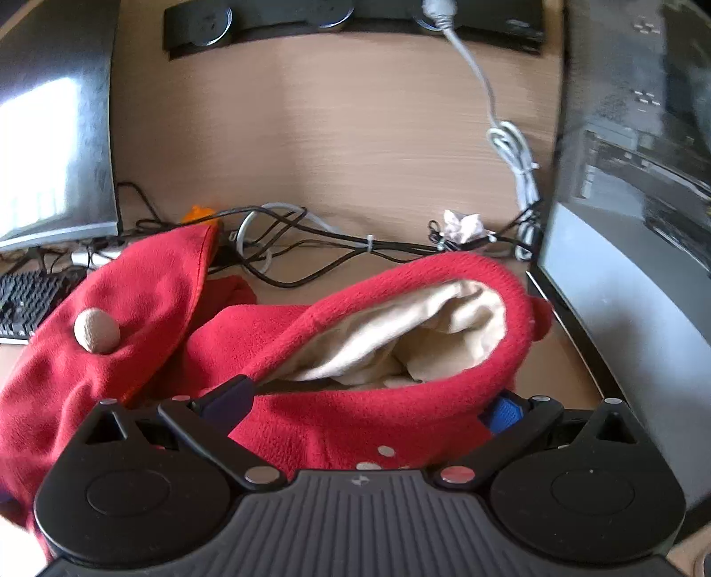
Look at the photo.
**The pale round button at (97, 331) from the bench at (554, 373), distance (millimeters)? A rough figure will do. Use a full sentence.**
The distance separating the pale round button at (97, 331) and the bench at (554, 373) is roughly 373 mm.

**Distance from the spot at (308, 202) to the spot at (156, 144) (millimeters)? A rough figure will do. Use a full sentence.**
The 3D distance between the spot at (156, 144) and the spot at (308, 202) comes to 227 mm.

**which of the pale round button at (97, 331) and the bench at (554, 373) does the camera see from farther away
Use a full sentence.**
Comparing the pale round button at (97, 331) with the bench at (554, 373), the object at greater depth is the bench.

